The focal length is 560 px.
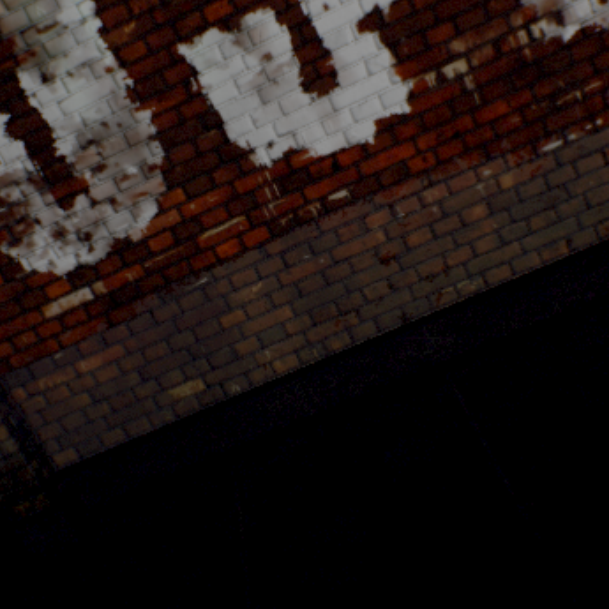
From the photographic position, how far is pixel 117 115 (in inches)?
107

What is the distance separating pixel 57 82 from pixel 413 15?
180 cm

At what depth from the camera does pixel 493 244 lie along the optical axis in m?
3.06

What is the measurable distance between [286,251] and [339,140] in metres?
0.65

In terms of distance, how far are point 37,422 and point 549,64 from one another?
133 inches

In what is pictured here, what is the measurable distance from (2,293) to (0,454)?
878mm

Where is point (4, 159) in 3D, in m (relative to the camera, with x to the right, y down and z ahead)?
(-1.55, -0.75, 2.76)

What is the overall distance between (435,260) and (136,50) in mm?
1884

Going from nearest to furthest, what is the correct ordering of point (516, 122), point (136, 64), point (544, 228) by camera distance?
point (136, 64), point (516, 122), point (544, 228)

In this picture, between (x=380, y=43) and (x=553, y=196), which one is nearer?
(x=380, y=43)

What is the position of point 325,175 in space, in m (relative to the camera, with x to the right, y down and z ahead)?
(0.11, -0.68, 2.88)

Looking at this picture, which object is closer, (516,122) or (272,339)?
(516,122)

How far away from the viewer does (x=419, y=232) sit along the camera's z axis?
3.01 m

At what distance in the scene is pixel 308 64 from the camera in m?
2.68

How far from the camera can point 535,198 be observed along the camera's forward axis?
9.79 feet

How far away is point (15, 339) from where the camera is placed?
3.10m

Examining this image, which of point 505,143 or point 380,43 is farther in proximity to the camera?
point 505,143

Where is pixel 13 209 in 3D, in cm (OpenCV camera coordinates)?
(-153, -50, 285)

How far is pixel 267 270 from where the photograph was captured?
3.04 meters

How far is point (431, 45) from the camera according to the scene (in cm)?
268

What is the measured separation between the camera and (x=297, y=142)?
2812 mm

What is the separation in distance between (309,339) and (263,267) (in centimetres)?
49

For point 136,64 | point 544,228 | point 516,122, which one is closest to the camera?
point 136,64
